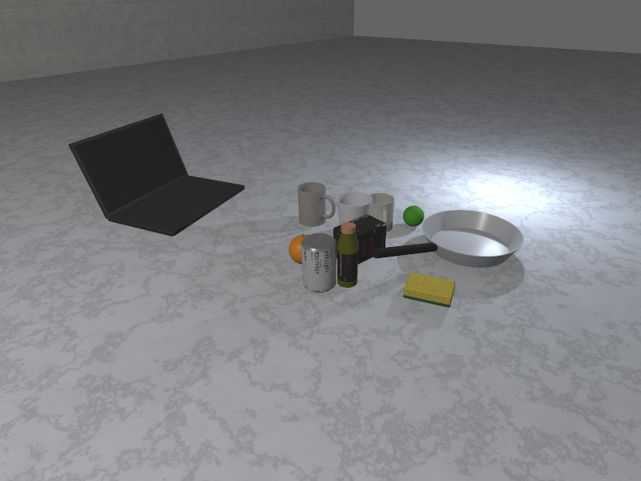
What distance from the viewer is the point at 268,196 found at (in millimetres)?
1392

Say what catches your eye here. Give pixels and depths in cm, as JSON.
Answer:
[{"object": "ball", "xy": [413, 216], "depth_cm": 117.0}, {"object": "laptop", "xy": [147, 178], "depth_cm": 137.9}, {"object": "mug", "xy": [313, 204], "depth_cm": 118.0}, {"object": "pan", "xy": [464, 239], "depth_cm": 113.3}]

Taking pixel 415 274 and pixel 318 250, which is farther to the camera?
pixel 415 274

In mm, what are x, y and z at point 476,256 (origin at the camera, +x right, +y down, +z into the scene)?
(349, 37, 988)

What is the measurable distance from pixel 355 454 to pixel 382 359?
192mm

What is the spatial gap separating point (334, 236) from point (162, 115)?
0.794 meters

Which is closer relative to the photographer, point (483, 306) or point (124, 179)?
point (483, 306)

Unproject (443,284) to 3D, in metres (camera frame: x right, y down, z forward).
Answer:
(0.257, 0.093, 0.923)

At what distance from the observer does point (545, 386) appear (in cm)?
71.9

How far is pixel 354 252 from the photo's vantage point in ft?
3.031

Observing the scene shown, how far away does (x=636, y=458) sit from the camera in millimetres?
608

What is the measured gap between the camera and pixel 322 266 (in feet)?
2.994

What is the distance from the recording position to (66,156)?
1.758m

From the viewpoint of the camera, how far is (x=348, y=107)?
2.406 metres

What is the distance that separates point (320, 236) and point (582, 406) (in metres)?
0.549

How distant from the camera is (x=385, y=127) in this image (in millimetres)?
2066

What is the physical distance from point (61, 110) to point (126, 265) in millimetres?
1876

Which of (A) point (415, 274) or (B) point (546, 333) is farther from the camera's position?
(A) point (415, 274)
